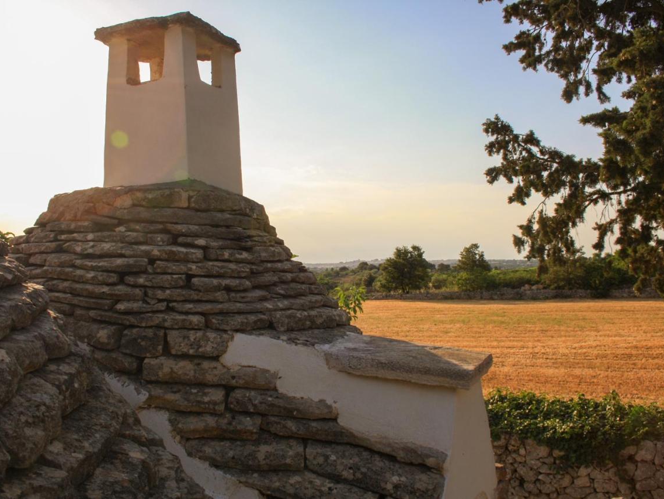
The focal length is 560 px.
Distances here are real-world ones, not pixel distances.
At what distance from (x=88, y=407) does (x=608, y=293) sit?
4103 cm

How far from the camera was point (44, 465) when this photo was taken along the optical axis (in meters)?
2.45

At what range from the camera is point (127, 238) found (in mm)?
4707

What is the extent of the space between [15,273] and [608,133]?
26.1 feet

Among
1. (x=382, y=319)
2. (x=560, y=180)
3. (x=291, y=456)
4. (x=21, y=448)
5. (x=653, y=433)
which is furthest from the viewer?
(x=382, y=319)

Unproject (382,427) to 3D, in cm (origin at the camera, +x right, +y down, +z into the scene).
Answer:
(35, 125, 395)

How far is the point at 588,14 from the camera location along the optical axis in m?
10.0

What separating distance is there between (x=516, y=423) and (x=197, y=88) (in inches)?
252

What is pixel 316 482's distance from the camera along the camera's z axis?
382 cm

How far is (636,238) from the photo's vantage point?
35.7 ft

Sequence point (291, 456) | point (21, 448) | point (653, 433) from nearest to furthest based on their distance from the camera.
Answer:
point (21, 448)
point (291, 456)
point (653, 433)

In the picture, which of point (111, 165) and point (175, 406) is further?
point (111, 165)

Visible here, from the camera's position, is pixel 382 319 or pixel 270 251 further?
pixel 382 319

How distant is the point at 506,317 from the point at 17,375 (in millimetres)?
29188

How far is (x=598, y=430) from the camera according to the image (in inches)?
306

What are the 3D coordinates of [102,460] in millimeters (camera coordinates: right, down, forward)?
(-1181, 1082, 2859)

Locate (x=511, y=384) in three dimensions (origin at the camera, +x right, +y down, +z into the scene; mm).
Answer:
(4439, 3336, 14020)

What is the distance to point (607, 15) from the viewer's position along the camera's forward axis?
10.1 meters

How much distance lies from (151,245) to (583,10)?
8981 millimetres

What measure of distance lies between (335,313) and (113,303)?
6.21ft

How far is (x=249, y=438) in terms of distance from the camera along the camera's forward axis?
401cm

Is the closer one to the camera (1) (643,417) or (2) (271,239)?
(2) (271,239)

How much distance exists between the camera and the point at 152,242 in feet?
15.4
